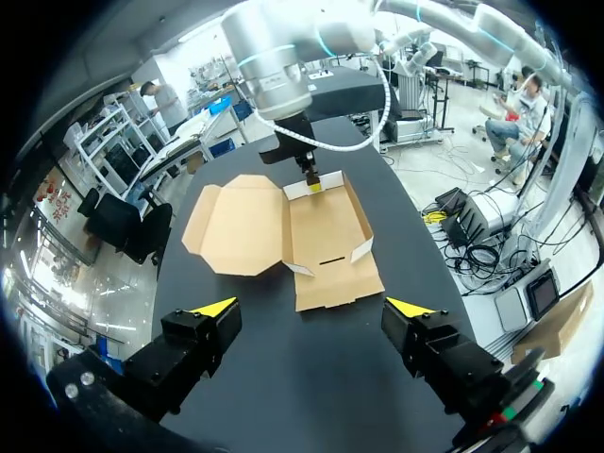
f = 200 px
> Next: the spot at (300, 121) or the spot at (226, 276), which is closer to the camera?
The spot at (300, 121).
